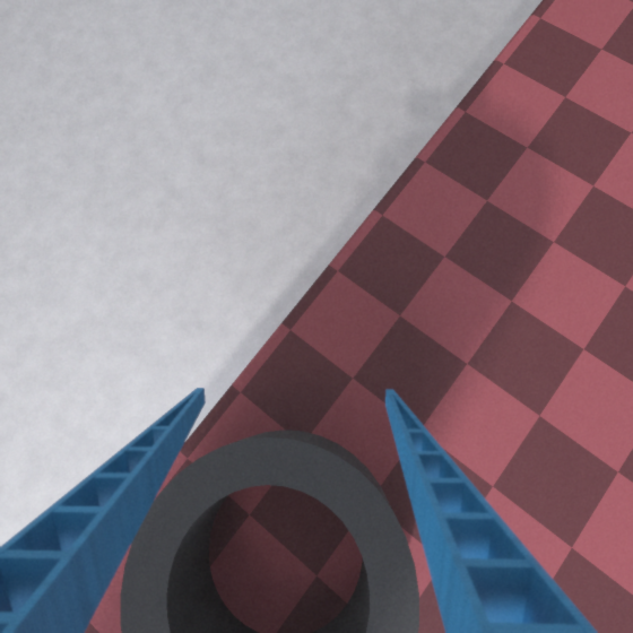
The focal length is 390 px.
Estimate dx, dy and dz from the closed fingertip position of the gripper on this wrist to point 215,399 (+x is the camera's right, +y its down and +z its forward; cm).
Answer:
(-28.9, 21.5, 100.0)

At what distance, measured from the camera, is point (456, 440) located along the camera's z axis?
0.646ft

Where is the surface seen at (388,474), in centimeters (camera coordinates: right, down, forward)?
(3.6, 7.9, 19.5)

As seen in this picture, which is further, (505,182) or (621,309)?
(505,182)

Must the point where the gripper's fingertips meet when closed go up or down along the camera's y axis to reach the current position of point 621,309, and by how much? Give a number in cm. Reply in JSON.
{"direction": "up", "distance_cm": 3.2}

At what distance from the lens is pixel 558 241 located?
8.54 inches

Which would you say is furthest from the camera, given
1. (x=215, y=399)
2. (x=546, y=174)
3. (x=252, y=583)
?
(x=215, y=399)

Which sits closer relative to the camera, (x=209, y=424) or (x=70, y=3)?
(x=209, y=424)

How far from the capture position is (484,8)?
54.61 inches

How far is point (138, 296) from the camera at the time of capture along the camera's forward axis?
1.222m

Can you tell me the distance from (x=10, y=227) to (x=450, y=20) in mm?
1687

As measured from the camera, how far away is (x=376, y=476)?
0.195 m

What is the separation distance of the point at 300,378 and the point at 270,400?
20 mm

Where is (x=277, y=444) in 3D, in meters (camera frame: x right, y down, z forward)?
(-0.016, 0.051, 0.155)

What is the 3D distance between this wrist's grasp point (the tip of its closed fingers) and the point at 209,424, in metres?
0.090

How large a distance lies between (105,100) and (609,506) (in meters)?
1.742

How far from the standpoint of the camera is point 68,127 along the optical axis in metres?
1.380

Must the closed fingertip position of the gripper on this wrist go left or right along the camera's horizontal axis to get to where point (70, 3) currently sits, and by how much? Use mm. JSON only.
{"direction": "left", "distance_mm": 948}

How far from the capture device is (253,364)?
0.694ft

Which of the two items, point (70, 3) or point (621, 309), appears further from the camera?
point (70, 3)

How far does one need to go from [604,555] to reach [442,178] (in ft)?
0.685

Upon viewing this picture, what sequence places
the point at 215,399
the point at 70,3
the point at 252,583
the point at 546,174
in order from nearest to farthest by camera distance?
the point at 252,583 < the point at 546,174 < the point at 215,399 < the point at 70,3

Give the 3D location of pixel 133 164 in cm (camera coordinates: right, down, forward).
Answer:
(-62.6, -52.1, 133.0)

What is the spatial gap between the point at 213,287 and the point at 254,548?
1083 millimetres

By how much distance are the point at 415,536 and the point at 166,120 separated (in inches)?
60.21

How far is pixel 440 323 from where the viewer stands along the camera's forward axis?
0.691 feet

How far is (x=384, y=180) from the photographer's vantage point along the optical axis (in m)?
1.261
